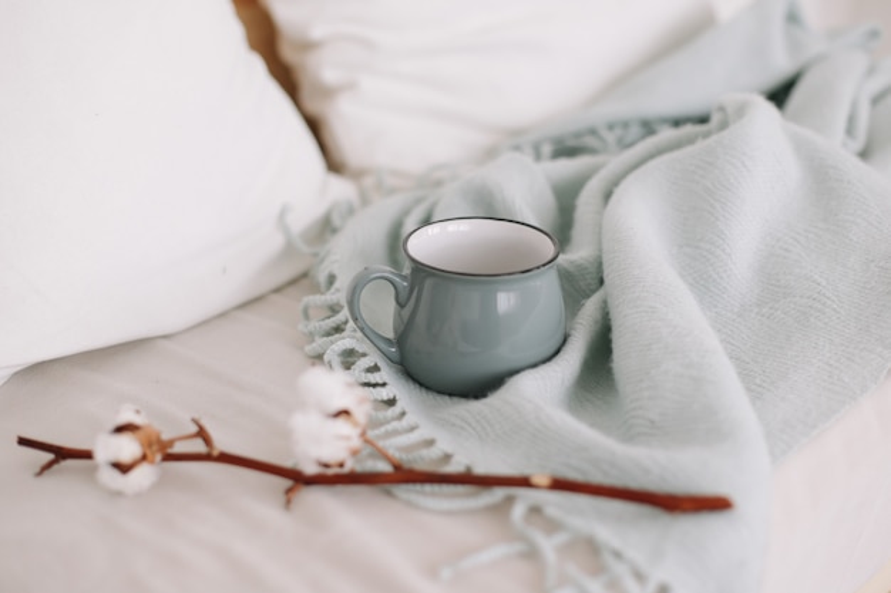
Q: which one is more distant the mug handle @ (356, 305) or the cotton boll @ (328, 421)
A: The mug handle, it's more distant.
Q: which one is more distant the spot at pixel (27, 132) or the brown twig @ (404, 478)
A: The spot at pixel (27, 132), it's more distant.
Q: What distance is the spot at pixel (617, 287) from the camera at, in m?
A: 0.723 m or so.
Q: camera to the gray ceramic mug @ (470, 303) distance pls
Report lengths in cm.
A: It's 66.9 cm away.
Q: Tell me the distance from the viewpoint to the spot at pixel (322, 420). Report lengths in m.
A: It's 0.604 m away.
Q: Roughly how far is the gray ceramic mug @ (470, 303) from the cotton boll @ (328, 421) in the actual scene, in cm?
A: Straight line: 11.1 cm.
